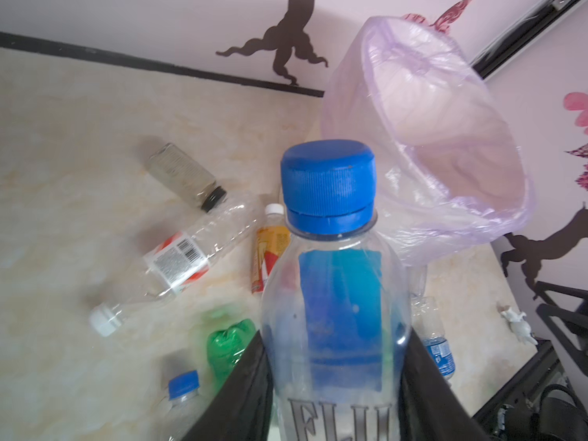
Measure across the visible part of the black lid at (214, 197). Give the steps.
Physical span ≈ 4.1 cm
Opposite edges: (202, 209), (223, 189)
Span in the image = sqrt((223 - 202)^2 + (209 - 189)^2) = 29 px
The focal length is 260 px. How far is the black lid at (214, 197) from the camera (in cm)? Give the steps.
Depth = focal length * physical span / span in the image = 260 * 4.1 / 29 = 36.8 cm
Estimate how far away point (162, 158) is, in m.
0.38
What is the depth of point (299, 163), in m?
0.08
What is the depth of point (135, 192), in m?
0.37
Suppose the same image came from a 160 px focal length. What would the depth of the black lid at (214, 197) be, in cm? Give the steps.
Depth = focal length * physical span / span in the image = 160 * 4.1 / 29 = 22.6 cm
